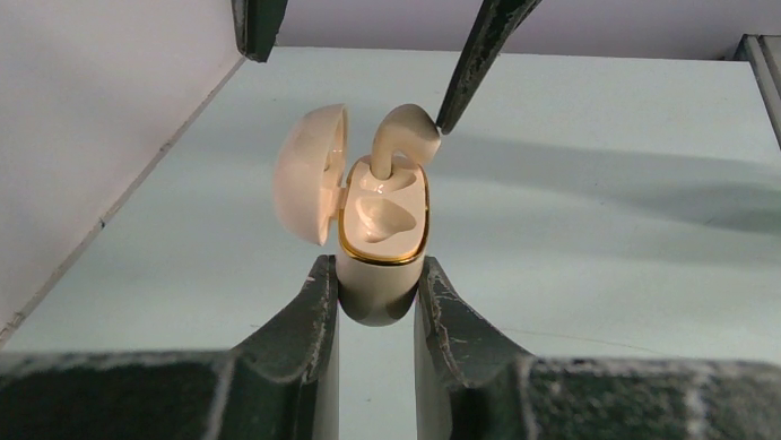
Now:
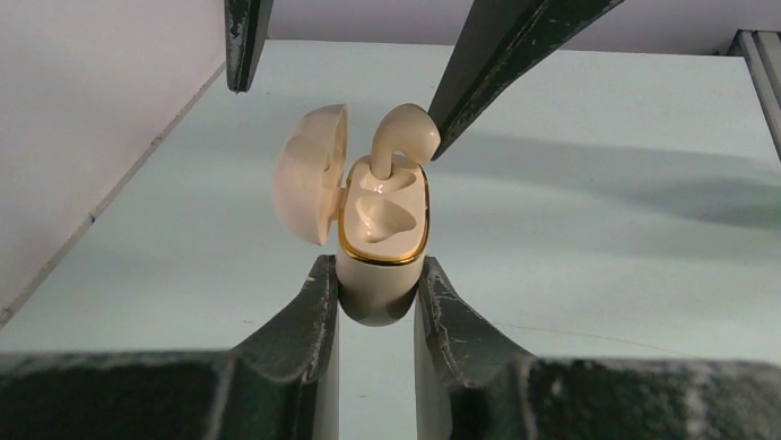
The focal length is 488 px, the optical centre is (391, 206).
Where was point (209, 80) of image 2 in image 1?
[217, 87]
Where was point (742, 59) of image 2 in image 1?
[747, 64]
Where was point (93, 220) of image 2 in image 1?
[103, 224]
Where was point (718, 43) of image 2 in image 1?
[723, 48]
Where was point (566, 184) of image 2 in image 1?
[571, 189]
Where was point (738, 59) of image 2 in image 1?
[744, 64]
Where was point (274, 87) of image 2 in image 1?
[280, 94]
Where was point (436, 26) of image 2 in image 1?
[441, 34]
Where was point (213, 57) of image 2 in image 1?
[220, 63]
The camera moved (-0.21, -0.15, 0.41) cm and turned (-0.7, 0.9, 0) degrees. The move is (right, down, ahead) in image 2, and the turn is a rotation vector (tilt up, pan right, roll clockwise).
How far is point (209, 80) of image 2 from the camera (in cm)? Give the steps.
In image 1: (217, 87)
Lens distortion: small
Without the rotation = (217, 87) rotated by (0.7, -0.9, 0) degrees = (208, 80)
Disparity in x = 208 - 209 = -1 px, too small to triangulate
Depth by eye ~ 72.8 cm
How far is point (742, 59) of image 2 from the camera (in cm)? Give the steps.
In image 1: (747, 64)
Lens distortion: small
Without the rotation = (747, 64) rotated by (0.7, -0.9, 0) degrees = (737, 59)
Disparity in x = 737 - 742 = -5 px, too small to triangulate
Depth by eye ~ 60.3 cm
